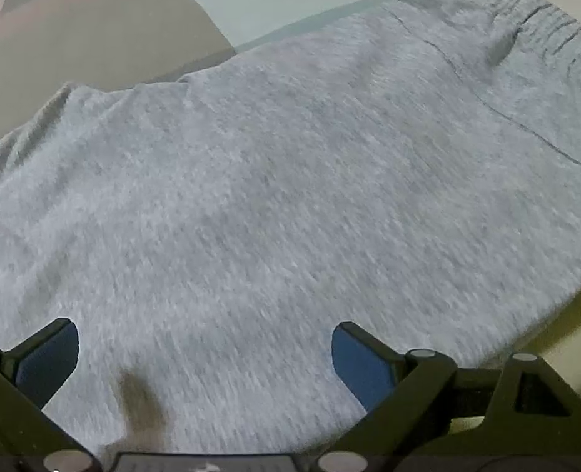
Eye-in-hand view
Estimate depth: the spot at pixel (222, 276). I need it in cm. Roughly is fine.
Around 20 centimeters

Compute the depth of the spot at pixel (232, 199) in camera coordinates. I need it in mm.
Around 218 millimeters

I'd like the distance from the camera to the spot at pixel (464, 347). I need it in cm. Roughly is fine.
Around 16 centimeters

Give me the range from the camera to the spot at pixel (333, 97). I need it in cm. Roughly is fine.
Around 24 centimeters

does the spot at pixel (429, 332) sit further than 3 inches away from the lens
Yes

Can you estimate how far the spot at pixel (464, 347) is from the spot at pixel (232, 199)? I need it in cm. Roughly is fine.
Around 12 centimeters

